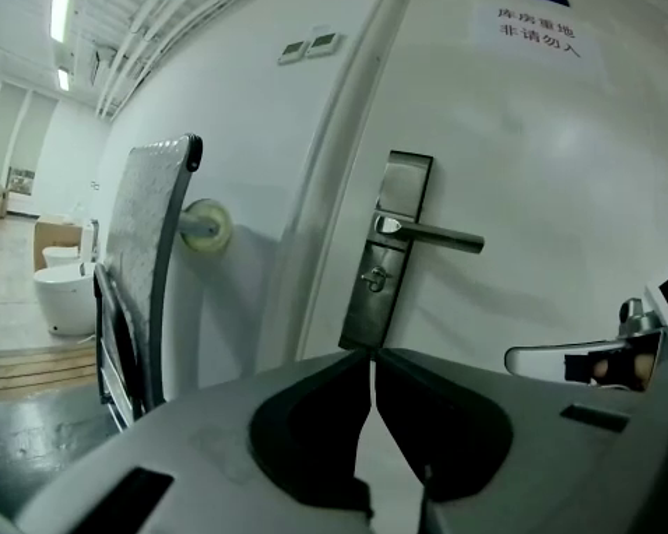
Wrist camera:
Tell me if the key at (373,281) is nearer to the camera than 200 millimetres. Yes or no?
=> no
Range to pixel (354,249)? No need to be exact.
=> 327 millimetres
Pixel (215,337) vs pixel (292,273): is the first one farther from the camera? Yes or no?
=> yes
